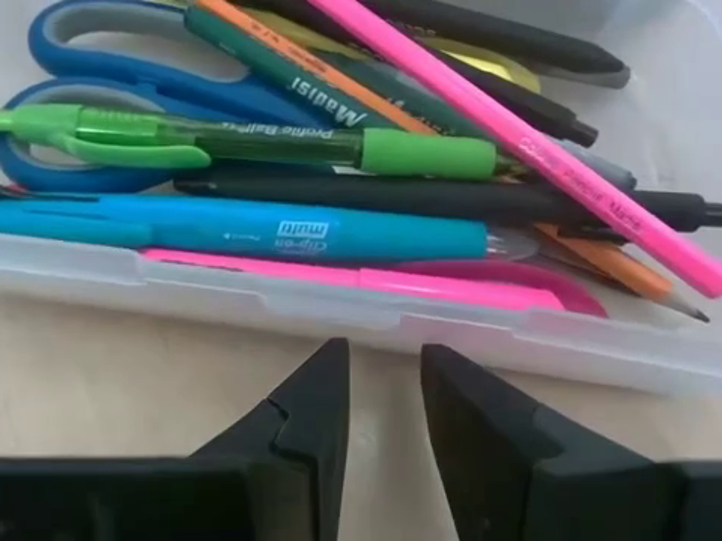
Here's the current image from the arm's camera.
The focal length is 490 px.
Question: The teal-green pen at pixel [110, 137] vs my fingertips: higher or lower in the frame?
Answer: Higher

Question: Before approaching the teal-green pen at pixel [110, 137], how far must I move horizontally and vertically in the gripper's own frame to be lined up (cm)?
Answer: 7.0 centimeters left, then 4.5 centimeters up

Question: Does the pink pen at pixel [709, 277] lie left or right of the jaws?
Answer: Right

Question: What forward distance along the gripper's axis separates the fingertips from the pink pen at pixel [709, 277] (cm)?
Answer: 2.1 centimeters

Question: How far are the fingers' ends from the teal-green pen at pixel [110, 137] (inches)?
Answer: 3.5 inches

